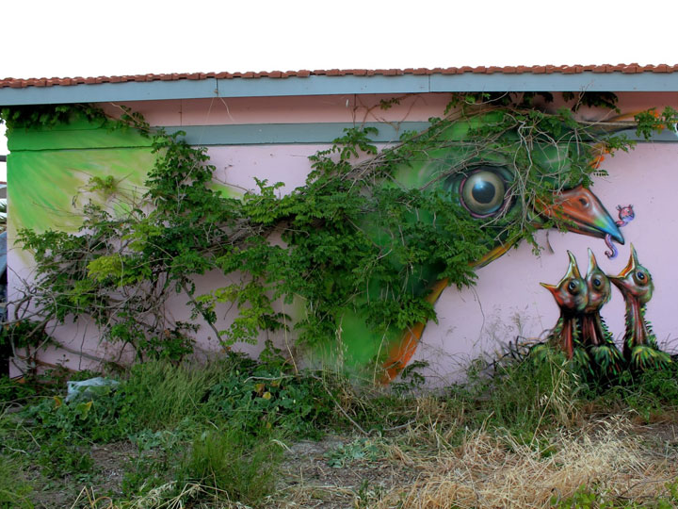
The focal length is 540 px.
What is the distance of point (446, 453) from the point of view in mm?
4360

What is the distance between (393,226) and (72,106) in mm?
4062

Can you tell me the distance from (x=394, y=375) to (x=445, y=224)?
186 cm

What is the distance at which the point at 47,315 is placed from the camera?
649cm

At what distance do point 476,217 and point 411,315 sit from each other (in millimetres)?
1383

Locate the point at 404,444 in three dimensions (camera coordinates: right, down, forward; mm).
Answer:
(573, 1654, 4647)

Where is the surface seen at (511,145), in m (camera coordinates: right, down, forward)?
(1.96, -1.23, 5.96)

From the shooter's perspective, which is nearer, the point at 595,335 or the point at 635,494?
the point at 635,494

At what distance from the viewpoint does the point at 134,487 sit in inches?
149

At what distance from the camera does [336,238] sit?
5768 mm

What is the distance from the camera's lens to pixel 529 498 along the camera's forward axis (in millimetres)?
3417

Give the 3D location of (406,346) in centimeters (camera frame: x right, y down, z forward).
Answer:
(78, 106, 618)

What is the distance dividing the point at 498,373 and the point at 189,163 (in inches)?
168

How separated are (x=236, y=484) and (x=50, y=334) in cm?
416

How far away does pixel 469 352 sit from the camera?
242 inches

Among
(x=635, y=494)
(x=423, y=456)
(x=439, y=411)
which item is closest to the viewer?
(x=635, y=494)

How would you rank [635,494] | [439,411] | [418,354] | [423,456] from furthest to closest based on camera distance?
[418,354]
[439,411]
[423,456]
[635,494]

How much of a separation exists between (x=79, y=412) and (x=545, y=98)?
5.79m

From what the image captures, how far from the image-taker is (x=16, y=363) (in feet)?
22.0

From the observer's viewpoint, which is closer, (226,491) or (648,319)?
(226,491)

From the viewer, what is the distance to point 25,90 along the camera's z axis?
6.26 metres

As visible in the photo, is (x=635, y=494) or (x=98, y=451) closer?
(x=635, y=494)

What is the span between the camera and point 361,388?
225 inches
